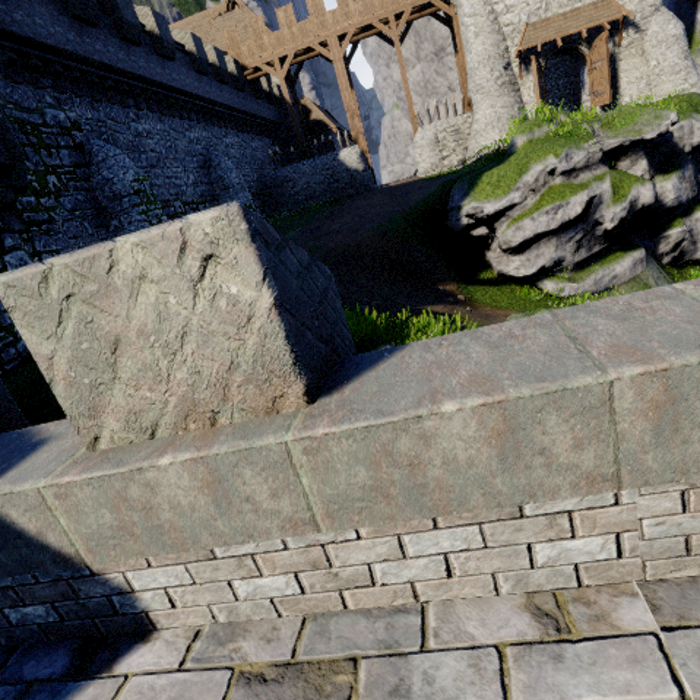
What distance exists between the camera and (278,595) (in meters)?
2.40

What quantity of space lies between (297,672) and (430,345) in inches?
69.6

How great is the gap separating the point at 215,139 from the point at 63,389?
98.3ft

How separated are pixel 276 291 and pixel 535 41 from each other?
31954 mm

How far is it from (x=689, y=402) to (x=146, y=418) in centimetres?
246

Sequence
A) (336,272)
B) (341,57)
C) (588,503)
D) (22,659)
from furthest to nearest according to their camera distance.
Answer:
(341,57)
(336,272)
(22,659)
(588,503)

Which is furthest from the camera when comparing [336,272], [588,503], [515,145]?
[515,145]

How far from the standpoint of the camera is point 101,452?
253cm

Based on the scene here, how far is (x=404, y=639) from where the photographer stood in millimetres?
2099

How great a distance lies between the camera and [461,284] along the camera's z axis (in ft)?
61.2

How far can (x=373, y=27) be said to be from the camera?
1273 inches

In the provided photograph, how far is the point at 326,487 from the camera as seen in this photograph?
210 centimetres

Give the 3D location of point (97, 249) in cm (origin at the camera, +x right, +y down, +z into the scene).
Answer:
(-114, -45, 219)

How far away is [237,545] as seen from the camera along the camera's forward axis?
2314 mm

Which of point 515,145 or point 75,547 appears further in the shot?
point 515,145

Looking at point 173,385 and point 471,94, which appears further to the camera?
point 471,94

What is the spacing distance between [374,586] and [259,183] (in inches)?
1394

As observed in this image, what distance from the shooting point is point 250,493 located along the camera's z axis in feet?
7.13

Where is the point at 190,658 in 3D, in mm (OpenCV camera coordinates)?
(-822, 1600, 2363)

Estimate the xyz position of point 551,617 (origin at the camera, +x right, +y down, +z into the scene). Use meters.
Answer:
(0.91, 1.21, 2.02)

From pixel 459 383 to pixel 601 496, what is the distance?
2.49 ft

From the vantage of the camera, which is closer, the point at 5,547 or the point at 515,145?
the point at 5,547

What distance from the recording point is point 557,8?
26.8m
